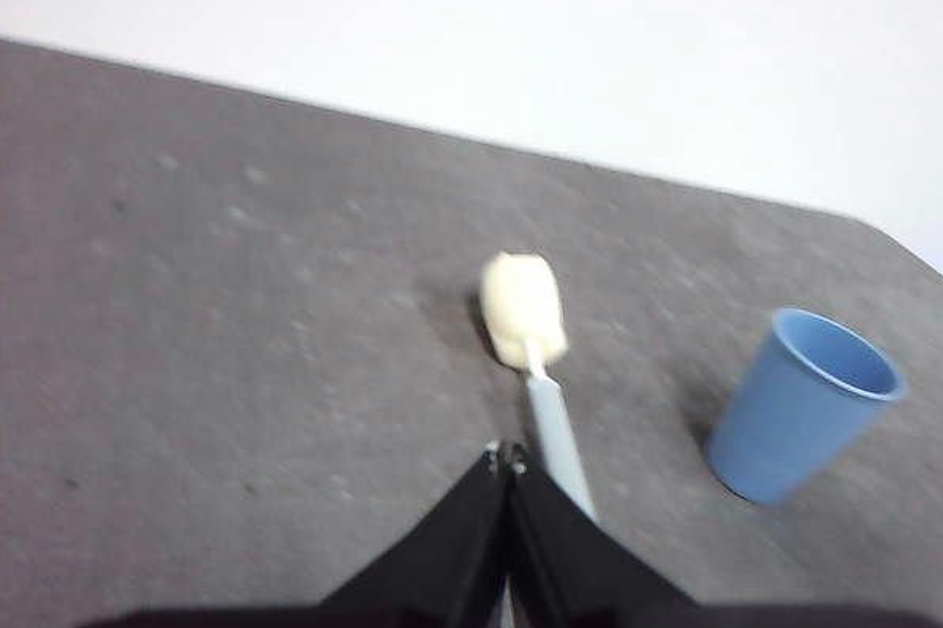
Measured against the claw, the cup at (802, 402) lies right.
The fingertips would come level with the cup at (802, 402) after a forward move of 26.8 centimeters.
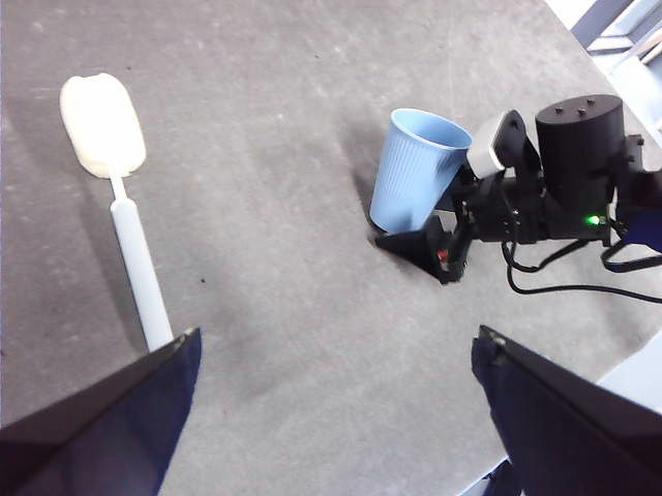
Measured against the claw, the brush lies left.
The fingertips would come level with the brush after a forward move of 23.8 centimeters.
